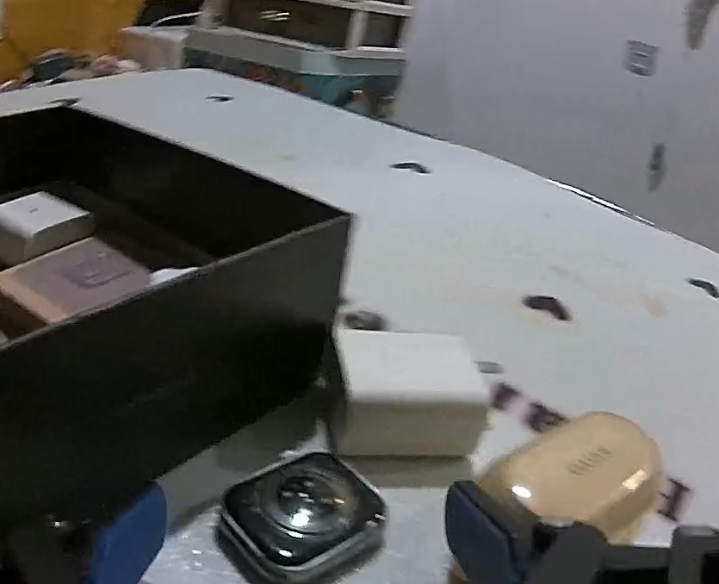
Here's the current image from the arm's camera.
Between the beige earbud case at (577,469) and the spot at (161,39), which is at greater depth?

The spot at (161,39).

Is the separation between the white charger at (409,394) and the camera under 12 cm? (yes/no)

No.

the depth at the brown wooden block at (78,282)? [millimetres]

Roughly 251 mm.

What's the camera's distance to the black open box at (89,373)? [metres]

Roughly 0.149 m.

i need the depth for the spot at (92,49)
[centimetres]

Roughly 126.2 cm.

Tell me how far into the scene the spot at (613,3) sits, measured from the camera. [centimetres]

Roughly 98.8 cm.

